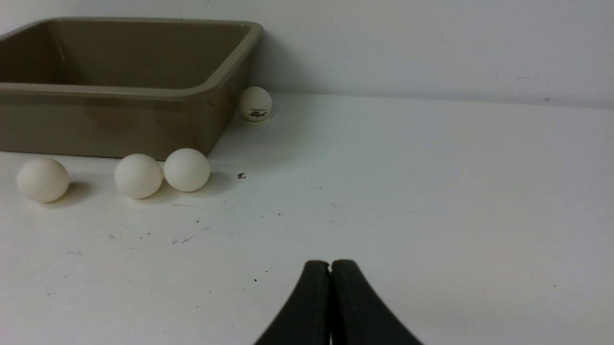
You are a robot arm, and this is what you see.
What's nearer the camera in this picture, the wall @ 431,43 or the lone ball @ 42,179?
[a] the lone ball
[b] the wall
a
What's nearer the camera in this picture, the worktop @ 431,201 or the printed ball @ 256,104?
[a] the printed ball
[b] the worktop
b
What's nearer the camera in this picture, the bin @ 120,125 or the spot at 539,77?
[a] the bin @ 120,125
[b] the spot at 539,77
a
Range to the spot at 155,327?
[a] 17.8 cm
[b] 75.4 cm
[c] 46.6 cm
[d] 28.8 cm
d
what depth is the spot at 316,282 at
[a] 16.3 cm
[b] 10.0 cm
b
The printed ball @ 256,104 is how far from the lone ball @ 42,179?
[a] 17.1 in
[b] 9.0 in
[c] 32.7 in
b
